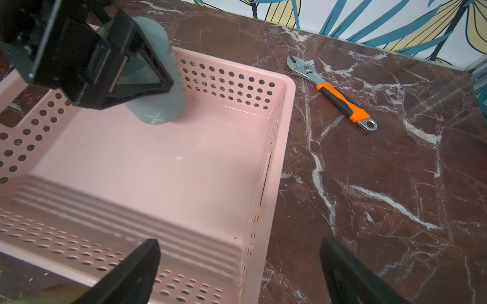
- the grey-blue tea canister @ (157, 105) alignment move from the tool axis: 10cm left, then 4cm up.
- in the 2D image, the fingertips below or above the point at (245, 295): Above.
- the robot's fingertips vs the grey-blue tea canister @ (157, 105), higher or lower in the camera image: Lower.
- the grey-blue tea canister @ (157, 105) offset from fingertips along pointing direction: 15cm.
